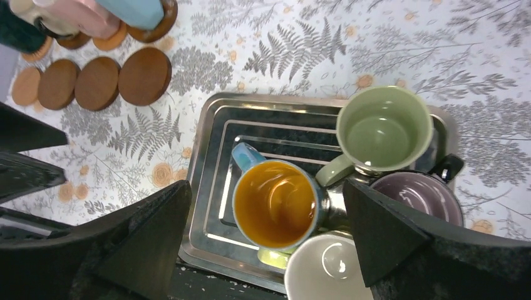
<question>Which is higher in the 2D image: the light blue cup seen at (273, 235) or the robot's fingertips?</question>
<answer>The robot's fingertips</answer>
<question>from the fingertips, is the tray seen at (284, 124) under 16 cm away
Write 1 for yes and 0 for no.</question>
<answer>0</answer>
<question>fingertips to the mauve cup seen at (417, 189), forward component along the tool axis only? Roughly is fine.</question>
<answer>5 cm</answer>
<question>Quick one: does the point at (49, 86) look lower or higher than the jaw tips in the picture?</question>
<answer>Higher</answer>
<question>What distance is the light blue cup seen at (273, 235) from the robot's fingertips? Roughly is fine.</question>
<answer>15 cm</answer>
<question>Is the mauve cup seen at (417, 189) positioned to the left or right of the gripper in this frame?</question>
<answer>Right</answer>
